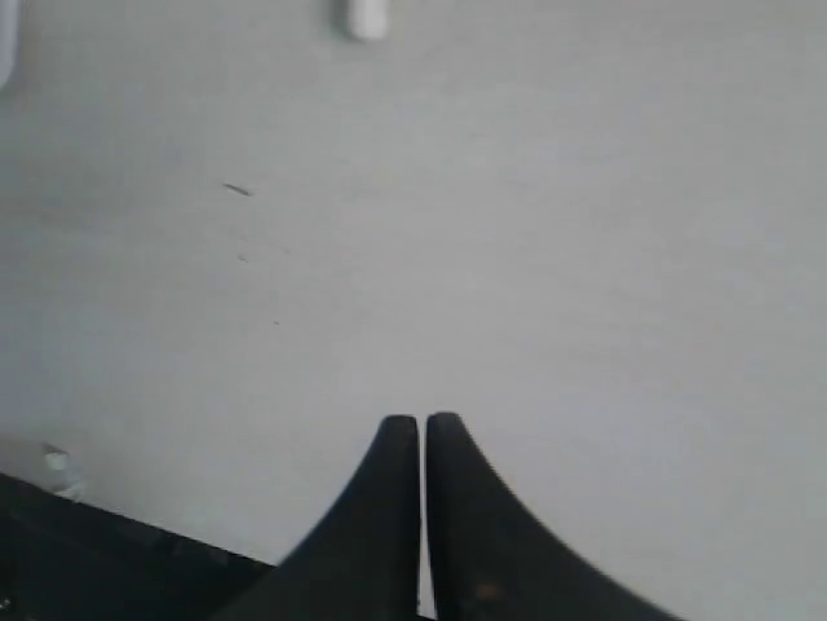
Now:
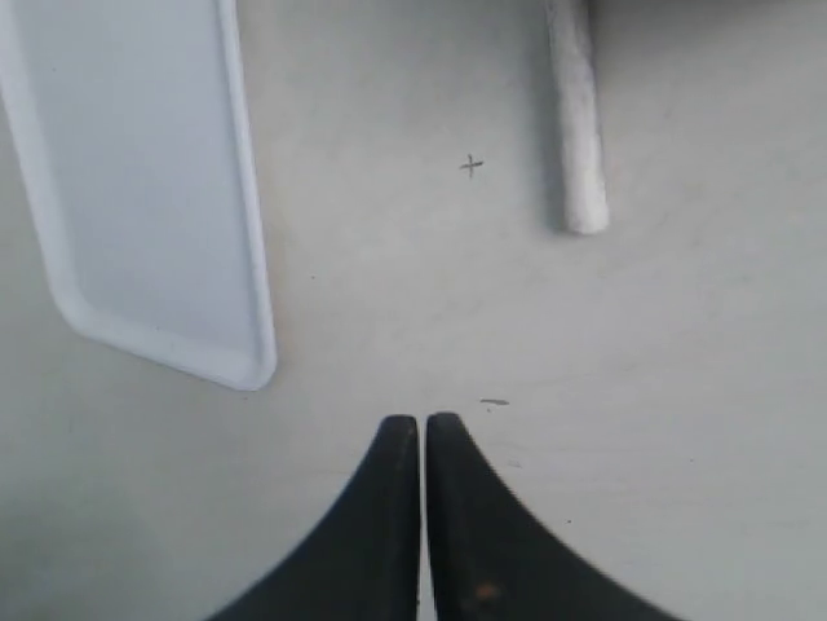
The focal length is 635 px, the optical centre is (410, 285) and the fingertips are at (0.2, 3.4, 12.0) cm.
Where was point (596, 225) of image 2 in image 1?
[372, 30]
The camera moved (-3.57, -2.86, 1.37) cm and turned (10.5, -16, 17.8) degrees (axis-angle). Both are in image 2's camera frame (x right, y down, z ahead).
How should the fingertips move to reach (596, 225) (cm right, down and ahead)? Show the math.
Same point in image 1: (372, 30)
Lens distortion: small
Corrected for the turn = (372, 30) rotated by (-10.5, 16, -17.8) degrees = (490, 150)
Shift in x = 490 - 596 = -106 px
Pixels from centre = 490 - 410 = 80 px
Depth = (focal length * move right - pixels from centre * move ahead) / shift = (635 * (-3.57) - 80 * 1.37) / (-106) = (-2266.95 - 109.6) / (-106) = -2376.55 / (-106) = 22.4 cm
Right of the camera = (x - centre x) * depth / focal length = (596 - 410) * 22.4 / 635 = 6.6 cm
Down from the camera = (y - centre y) * depth / focal length = (225 - 285) * 22.4 / 635 = -2.1 cm
Offset = (right, down, depth) - fingertips = (6.6, -2.1, 22.4) - (0.2, 3.4, 12.0) = (6.4, -5.5, 10.4) cm
Between the fingers? no
